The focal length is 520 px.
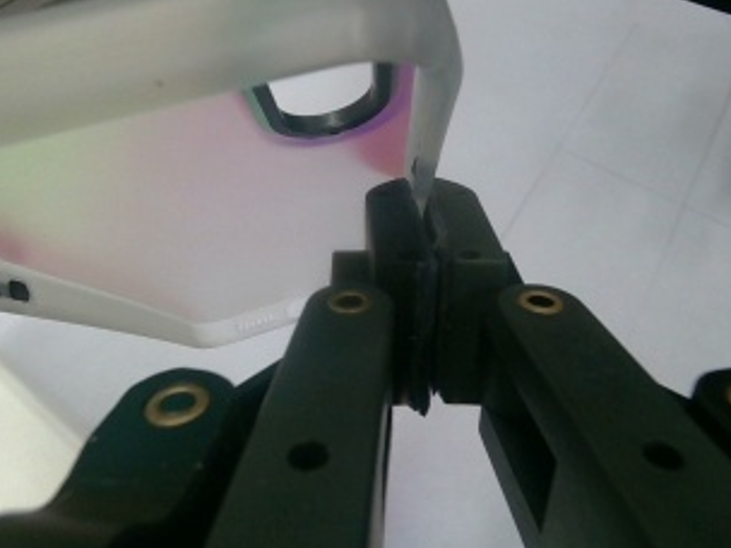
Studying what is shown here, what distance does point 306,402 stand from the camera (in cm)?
6.2

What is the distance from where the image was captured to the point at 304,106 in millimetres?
386

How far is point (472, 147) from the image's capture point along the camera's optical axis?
367mm

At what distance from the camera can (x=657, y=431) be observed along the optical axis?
0.06m

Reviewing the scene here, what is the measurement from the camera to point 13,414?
0.26 metres

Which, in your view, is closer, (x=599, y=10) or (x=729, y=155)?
(x=729, y=155)

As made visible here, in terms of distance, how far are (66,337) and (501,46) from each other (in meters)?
0.38

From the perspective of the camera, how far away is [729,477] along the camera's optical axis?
5.1 cm

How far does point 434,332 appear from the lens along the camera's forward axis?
0.301 ft

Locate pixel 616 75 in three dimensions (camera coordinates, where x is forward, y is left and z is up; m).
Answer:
(0.412, -0.203, 0.160)

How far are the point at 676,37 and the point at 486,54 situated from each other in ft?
0.57

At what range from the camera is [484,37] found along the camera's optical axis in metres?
0.43

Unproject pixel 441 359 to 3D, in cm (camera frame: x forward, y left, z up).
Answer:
(9.1, -1.3, -1.5)

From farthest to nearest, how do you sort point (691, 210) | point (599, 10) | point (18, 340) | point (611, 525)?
point (599, 10) > point (691, 210) > point (18, 340) > point (611, 525)

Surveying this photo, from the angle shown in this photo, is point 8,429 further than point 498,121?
No

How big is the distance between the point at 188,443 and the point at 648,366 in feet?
0.95

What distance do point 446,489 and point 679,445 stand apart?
21.4 cm

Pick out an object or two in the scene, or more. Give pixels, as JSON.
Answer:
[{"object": "frosted translucent phone case", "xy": [147, 210]}]
